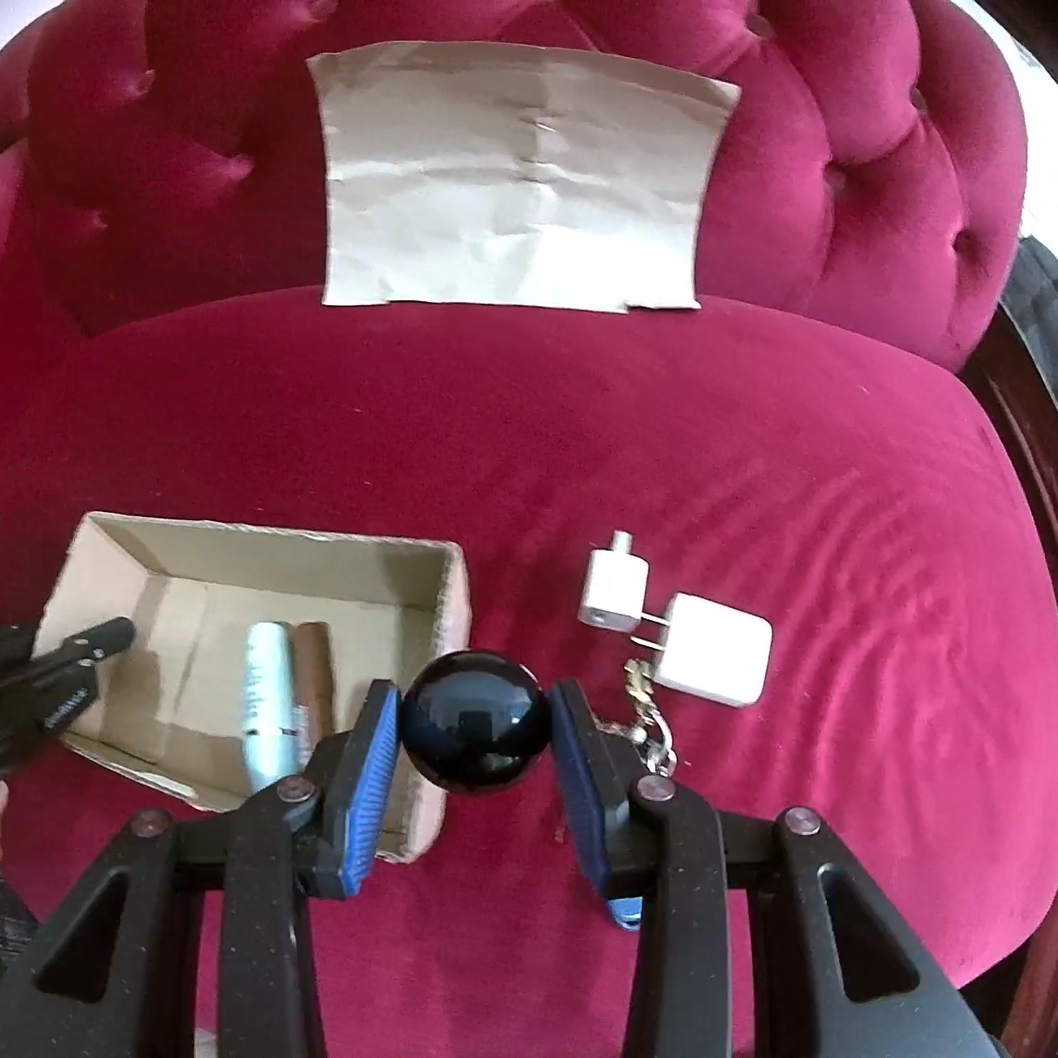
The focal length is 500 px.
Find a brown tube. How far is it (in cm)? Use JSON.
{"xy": [311, 640], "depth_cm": 22.9}
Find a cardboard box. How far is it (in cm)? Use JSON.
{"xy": [193, 585], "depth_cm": 25.8}
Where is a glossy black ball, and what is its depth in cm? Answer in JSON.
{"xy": [474, 718], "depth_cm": 10.3}
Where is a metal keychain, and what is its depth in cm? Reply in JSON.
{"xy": [658, 751], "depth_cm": 20.9}
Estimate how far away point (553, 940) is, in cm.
17.9
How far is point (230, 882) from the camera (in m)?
0.052
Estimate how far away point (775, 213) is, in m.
0.293
